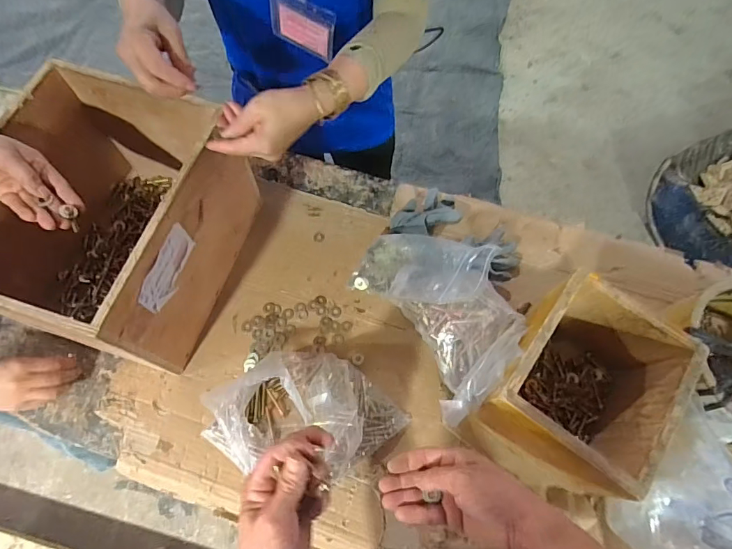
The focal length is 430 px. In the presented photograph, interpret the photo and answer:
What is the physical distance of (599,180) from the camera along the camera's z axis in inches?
64.10

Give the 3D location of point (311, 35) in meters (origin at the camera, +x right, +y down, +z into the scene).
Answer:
(-0.076, -0.338, 0.609)

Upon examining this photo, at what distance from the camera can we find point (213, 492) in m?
0.592

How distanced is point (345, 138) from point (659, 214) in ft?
3.918

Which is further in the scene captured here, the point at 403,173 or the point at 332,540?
the point at 403,173

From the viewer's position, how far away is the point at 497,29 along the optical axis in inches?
74.28

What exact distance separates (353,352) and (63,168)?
20.05 inches

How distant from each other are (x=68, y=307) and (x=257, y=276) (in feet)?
0.950

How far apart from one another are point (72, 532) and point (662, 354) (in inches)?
58.80

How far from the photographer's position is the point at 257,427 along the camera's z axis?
61.9cm

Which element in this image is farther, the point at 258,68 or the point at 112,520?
the point at 112,520

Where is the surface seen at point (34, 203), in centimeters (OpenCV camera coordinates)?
(-39.4, -8.4, 51.2)

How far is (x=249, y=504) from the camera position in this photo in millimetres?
399

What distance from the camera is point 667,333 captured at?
519 mm

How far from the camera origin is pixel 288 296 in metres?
0.701

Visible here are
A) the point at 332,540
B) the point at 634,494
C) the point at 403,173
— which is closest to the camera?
the point at 634,494

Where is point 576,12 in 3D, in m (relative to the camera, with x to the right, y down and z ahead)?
(0.922, -1.149, 1.892)

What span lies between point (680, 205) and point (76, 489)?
2.055m

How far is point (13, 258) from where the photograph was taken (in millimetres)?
582

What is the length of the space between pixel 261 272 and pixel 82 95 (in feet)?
1.154

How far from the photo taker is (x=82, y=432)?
618 mm

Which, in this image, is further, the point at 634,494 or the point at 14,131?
the point at 14,131

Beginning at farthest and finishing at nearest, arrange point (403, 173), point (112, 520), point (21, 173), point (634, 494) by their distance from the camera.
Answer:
1. point (403, 173)
2. point (112, 520)
3. point (21, 173)
4. point (634, 494)
